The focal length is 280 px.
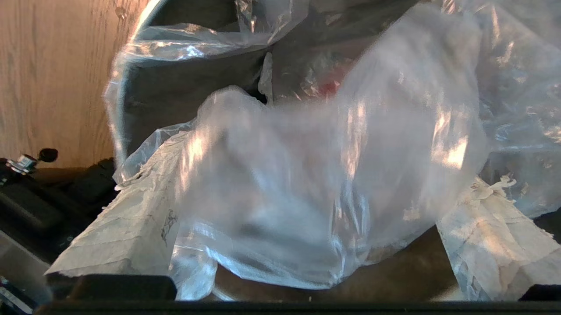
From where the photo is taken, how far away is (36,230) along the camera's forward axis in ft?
1.215

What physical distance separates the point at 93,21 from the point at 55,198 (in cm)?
32.9

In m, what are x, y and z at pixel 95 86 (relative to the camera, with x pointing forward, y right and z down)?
(0.565, -0.373, -0.148)

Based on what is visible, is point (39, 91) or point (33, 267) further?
point (39, 91)

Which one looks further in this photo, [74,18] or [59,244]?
[74,18]

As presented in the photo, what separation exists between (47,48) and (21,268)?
1.475 ft

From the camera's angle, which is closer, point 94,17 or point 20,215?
point 20,215

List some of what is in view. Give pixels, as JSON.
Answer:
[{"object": "trash bag", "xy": [315, 183]}]

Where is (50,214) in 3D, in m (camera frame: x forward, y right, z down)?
(0.391, -0.321, 0.076)

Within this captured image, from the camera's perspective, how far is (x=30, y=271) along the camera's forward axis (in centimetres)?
36.0

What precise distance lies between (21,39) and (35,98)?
0.404 feet

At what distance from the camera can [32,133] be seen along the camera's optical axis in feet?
2.219

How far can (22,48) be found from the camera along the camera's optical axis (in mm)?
599

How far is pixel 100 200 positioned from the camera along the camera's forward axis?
18.97 inches

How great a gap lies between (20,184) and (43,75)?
0.320m

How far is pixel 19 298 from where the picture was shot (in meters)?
0.405

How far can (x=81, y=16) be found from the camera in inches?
20.58

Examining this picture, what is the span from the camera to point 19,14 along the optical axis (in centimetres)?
57.1
